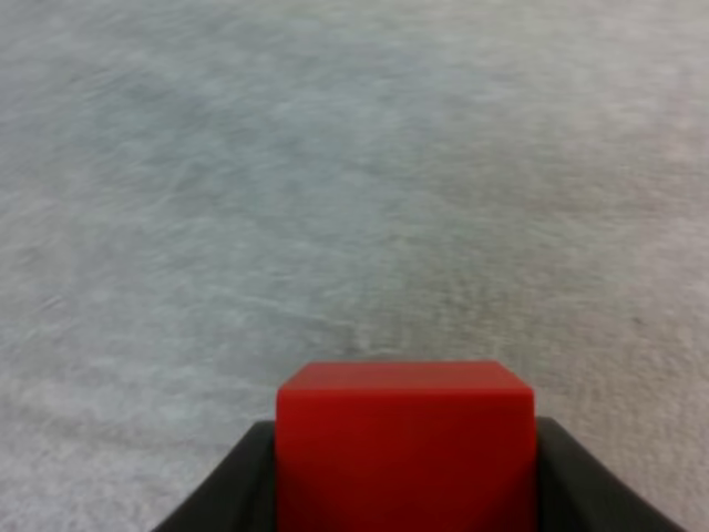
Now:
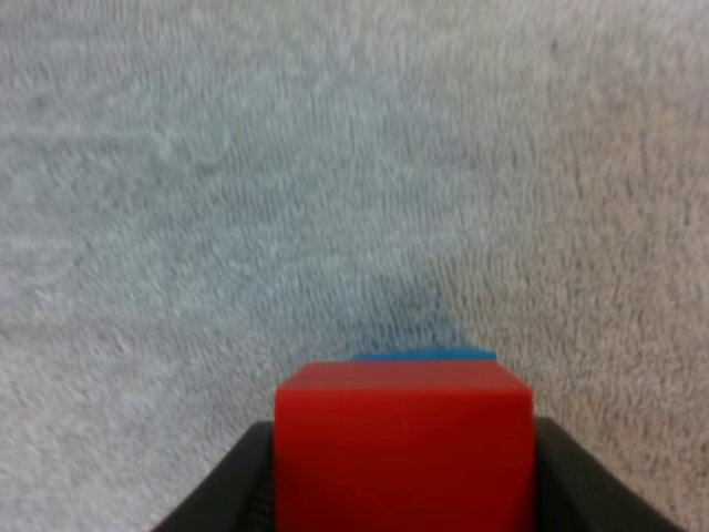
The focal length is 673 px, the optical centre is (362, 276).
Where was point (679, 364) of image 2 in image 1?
out of view
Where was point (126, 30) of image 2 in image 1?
[350, 247]
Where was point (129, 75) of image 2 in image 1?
[345, 279]
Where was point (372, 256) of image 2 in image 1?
hidden
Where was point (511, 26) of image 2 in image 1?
[611, 303]
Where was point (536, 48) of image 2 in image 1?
[625, 322]
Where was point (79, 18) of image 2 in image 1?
[319, 231]
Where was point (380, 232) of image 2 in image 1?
hidden
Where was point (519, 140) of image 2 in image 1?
[603, 385]
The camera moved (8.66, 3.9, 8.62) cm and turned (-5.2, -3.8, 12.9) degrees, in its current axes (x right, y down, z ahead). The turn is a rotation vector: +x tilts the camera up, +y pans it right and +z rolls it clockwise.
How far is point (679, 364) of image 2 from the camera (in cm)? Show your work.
Match in image 1: out of view, so can't triangulate
Depth ≈ 22.1 cm
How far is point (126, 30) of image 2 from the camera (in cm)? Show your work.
Match in image 1: (350, 247)
Lens distortion: small
Without the rotation = (350, 247) rotated by (5.2, 3.8, -12.9) degrees = (381, 184)
Disparity in x = 381 − 126 = 255 px
Pixels from centre = 381 − 362 = 19 px
Depth = (focal length × move right − pixels from centre × move ahead) ÷ disparity = (673 × 8.66 − 19 × 8.62) ÷ 255 = (5828.18 − 163.78) ÷ 255 = 5664.4 ÷ 255 = 22.2 cm
